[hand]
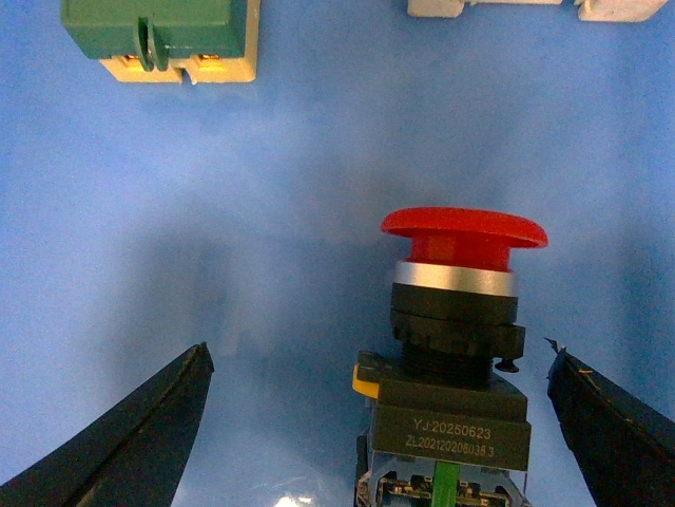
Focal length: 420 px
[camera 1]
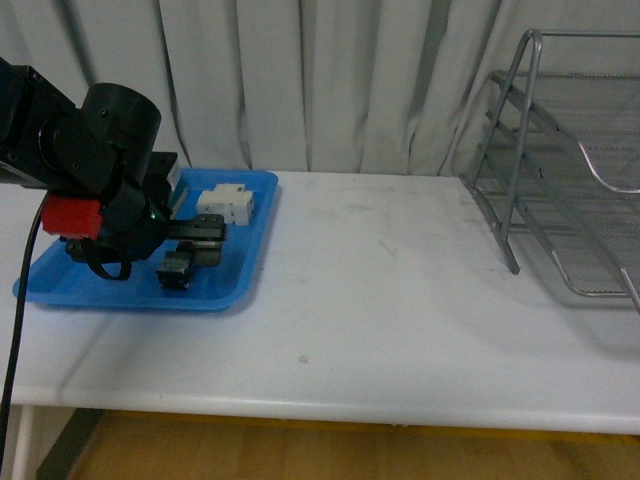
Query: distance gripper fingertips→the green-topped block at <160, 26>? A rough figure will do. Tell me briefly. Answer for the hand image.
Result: 4 inches from the fingertips.
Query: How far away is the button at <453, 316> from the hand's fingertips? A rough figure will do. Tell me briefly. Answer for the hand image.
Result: Something like 1 inch.
